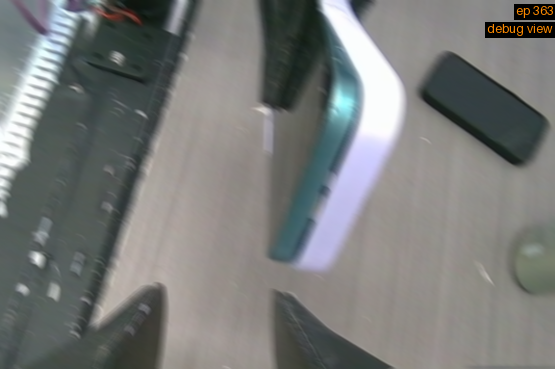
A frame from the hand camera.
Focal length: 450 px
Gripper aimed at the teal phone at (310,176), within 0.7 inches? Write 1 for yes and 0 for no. 0
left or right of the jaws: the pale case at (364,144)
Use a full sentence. The pale case at (364,144) is positioned to the gripper's right.
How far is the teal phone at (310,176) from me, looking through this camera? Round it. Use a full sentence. The teal phone at (310,176) has a depth from the camera of 5 inches.
